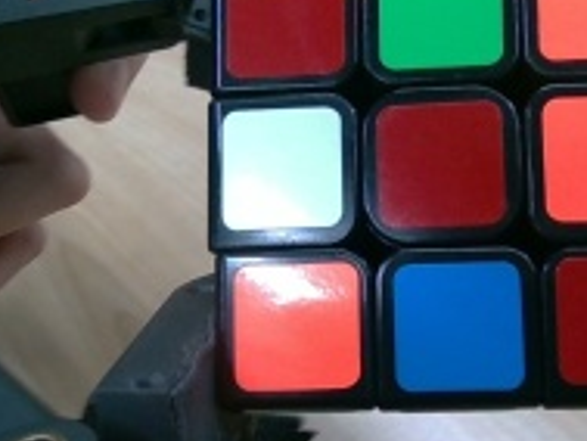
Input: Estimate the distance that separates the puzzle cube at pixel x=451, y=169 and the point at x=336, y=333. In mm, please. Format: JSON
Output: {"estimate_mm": 24}
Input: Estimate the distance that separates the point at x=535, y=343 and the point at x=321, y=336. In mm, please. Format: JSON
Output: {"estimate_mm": 25}
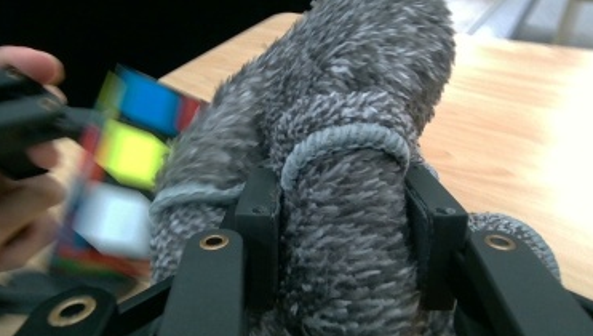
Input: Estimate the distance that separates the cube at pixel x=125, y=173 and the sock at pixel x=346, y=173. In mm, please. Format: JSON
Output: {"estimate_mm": 103}
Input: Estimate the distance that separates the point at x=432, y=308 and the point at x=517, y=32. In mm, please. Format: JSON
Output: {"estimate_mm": 1820}
